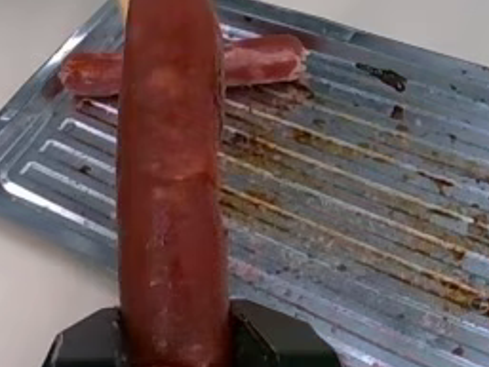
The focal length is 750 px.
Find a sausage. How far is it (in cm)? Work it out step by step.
Position in the image: (172, 229)
Opposite edges: (120, 299), (226, 294)
Size in pixels = √((226 - 120)² + (299 - 294)²) = 106 px
Actual size ≈ 1.3 cm
Distance = focal length × actual size / size in pixels = 750 × 1.3 / 106 = 9.2 cm
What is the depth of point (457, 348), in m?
0.23
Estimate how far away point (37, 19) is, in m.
0.33
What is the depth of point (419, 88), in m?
0.28
